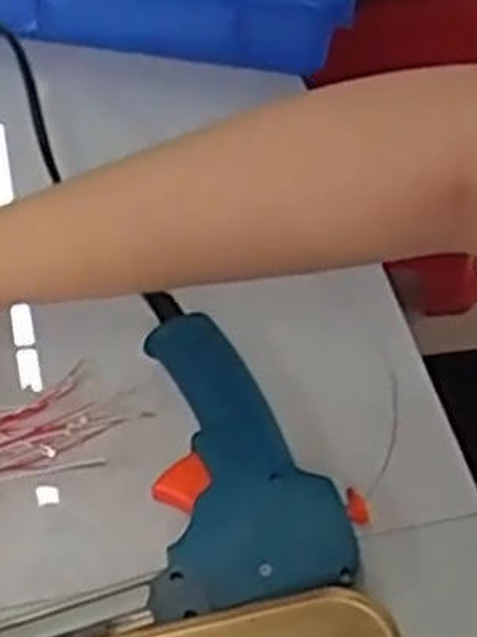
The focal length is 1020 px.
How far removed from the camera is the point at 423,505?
0.457 meters

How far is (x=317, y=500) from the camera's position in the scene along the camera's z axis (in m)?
0.427

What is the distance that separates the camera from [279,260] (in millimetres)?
405

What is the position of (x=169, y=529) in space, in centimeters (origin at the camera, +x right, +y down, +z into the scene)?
(-3.0, 8.9, 42.8)

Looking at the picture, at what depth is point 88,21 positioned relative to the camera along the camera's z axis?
60.7 cm

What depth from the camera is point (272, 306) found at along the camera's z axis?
1.655ft

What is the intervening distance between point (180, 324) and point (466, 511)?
6.05 inches

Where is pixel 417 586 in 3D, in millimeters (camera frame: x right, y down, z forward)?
(73, 111, 426)

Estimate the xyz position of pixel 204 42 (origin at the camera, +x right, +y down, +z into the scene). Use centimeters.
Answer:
(-2.1, -16.2, 60.4)

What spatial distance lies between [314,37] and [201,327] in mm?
203

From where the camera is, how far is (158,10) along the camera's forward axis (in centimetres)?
59.2

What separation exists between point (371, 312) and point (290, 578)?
0.501ft

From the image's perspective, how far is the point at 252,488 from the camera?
0.431m

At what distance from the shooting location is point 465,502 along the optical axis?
17.82 inches

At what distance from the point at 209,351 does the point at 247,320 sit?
0.034 m

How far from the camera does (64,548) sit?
430mm

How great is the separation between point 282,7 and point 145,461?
0.889 feet

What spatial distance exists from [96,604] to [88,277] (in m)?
0.132
